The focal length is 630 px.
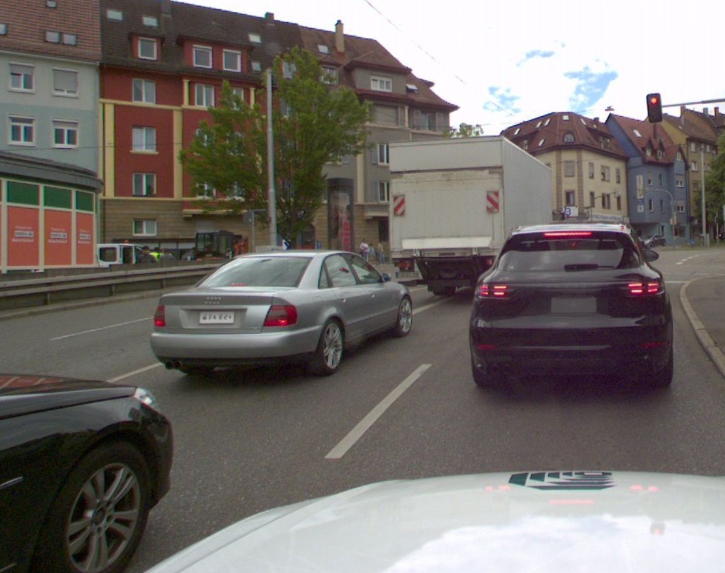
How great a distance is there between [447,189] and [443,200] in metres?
0.25

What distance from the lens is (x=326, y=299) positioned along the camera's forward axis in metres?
7.45

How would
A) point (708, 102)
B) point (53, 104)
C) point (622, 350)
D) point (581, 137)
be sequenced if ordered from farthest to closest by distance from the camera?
point (581, 137)
point (53, 104)
point (708, 102)
point (622, 350)

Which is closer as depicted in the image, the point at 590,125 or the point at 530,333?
the point at 530,333

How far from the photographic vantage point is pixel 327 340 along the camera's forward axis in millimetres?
7448

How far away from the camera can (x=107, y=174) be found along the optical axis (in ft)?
163

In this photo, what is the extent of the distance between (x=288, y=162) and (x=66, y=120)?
73.3ft

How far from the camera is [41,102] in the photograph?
48148mm

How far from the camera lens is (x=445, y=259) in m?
13.4

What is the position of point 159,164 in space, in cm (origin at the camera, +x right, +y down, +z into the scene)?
(-1325, -871, 5052)

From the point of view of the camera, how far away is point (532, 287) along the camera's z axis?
546 centimetres

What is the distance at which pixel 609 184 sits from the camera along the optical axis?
225ft

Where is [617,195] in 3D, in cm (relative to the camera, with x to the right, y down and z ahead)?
(2596, -897, 6002)

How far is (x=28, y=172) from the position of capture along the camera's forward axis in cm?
1921

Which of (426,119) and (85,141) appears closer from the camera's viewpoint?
(85,141)

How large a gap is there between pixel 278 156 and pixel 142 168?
20.1 m

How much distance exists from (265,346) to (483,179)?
7.62 meters

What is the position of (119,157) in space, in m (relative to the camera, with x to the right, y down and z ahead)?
(-15.46, -8.93, 49.72)

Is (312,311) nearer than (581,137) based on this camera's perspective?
Yes

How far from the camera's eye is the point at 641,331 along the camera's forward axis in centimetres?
523

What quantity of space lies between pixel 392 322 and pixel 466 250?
4.42 metres

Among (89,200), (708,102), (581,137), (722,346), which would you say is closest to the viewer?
(722,346)

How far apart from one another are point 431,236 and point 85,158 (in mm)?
40758
